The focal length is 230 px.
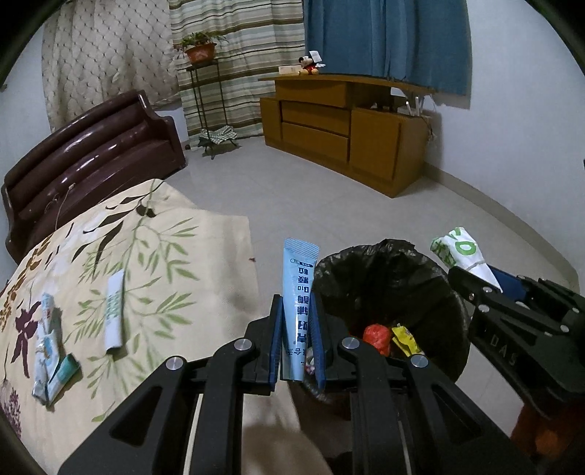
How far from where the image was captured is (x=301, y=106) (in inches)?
54.91

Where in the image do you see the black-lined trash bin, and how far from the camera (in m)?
(384, 270), 0.323 m

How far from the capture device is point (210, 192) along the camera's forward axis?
1.478 m

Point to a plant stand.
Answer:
(199,98)

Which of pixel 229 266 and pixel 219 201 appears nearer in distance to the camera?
pixel 229 266

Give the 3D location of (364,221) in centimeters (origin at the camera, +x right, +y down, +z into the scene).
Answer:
(36.3, -12.8, 114.1)

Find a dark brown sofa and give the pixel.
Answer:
(91, 161)

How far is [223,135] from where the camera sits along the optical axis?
191.5 centimetres

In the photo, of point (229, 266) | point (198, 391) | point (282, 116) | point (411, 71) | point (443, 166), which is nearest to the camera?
point (198, 391)

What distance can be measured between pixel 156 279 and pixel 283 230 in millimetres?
970

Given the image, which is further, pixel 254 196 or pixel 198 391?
pixel 254 196

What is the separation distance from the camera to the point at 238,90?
1.838 m

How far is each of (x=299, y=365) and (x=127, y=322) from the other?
0.493ft

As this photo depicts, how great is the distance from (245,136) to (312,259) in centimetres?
244.1

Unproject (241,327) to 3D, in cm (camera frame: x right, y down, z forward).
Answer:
(-3.9, 6.0, 15.3)

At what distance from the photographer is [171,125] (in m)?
1.554

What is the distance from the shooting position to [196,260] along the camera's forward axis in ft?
0.609

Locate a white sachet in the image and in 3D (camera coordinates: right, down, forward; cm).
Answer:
[114,314], at (-15.1, 5.8, 13.5)

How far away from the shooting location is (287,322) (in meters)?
0.106

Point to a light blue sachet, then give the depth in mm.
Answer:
(298,292), 116 mm

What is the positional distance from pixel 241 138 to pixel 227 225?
235.3cm

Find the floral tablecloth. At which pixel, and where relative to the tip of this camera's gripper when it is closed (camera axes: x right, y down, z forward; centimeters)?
[154,256], offset (-14.0, -2.4, 6.0)

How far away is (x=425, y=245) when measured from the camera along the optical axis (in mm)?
984
